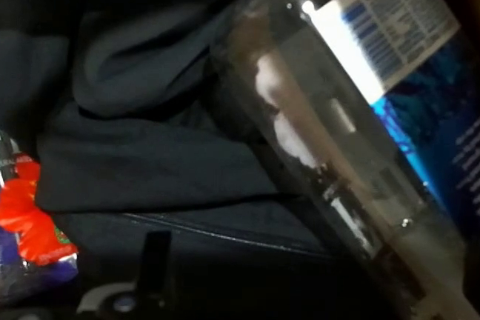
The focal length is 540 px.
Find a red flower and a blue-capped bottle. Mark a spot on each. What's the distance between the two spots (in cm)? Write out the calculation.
Red flower: at (45, 245), depth ≈ 29.6 cm
Blue-capped bottle: at (12, 255), depth ≈ 29.1 cm
Difference in the image plane ≈ 1.6 cm
Depth difference = 29.6 - 29.1 = 0.5 cm
Straight-line distance = √(difference in the image plane² + depth difference²) = √(1.6² + 0.5²) = 1.7 cm
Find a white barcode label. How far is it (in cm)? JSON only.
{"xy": [387, 23], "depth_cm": 15.6}
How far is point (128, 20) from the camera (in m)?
0.207
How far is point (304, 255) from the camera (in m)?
0.230
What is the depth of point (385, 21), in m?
0.156
